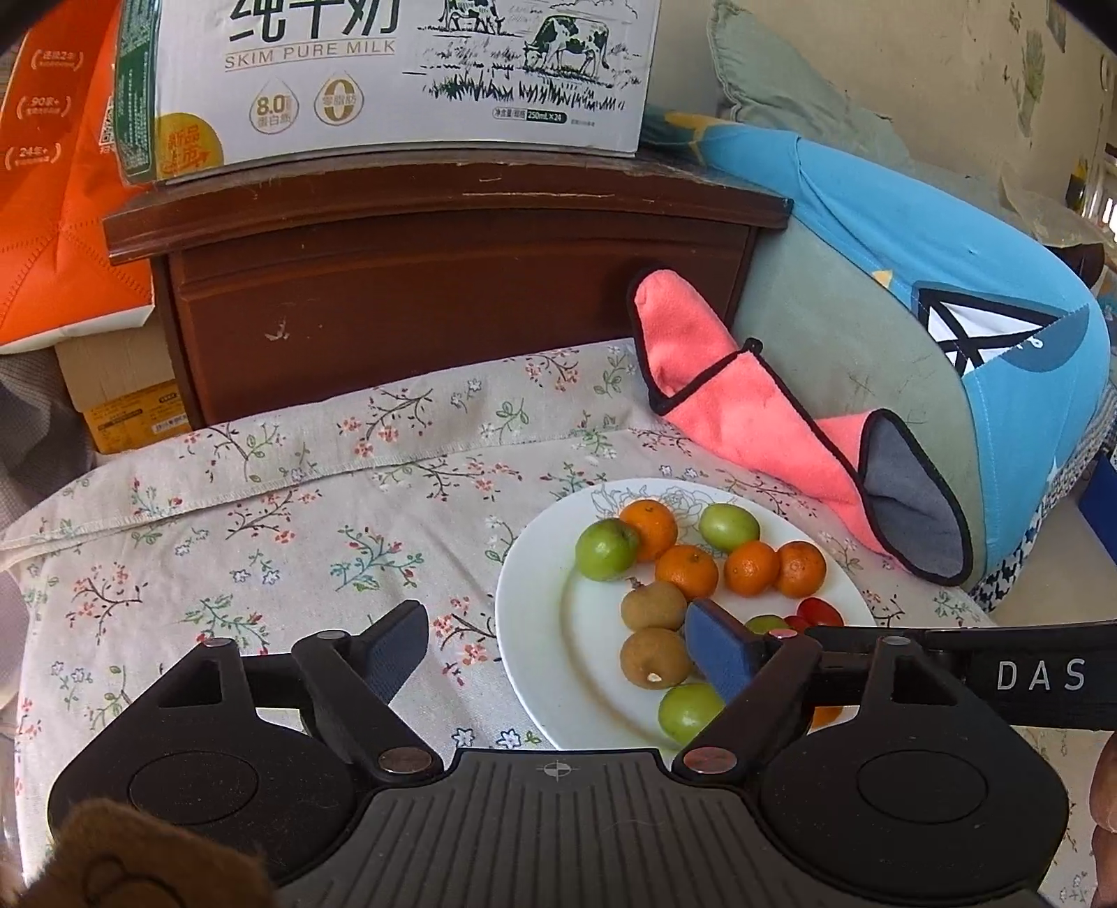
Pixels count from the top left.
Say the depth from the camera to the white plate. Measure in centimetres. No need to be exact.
23 centimeters
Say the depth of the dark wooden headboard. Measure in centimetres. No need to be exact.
26 centimeters
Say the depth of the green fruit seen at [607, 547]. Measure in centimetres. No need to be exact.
24 centimeters
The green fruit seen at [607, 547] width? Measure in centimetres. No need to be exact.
3 centimeters
